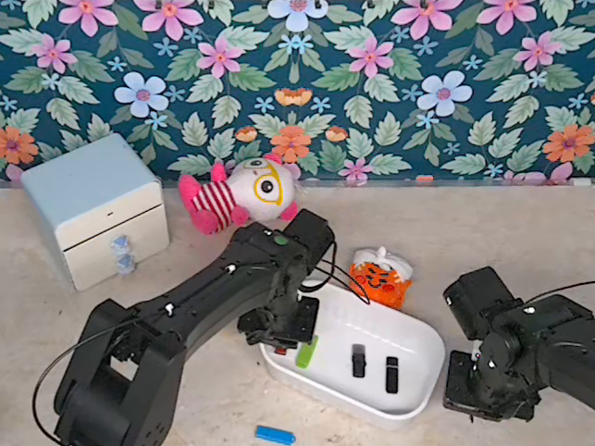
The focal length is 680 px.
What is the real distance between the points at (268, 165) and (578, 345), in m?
0.655
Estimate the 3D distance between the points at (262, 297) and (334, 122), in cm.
53.9
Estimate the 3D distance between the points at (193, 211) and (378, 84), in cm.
37.0
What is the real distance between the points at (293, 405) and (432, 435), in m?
0.195
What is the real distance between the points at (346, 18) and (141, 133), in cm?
40.3
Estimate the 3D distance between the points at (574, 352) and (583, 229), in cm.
66.7
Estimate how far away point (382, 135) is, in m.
1.189
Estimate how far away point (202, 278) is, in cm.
67.0
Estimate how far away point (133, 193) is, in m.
1.017
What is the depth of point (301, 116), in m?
1.158
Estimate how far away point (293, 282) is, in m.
0.770
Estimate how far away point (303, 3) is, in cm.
100.0
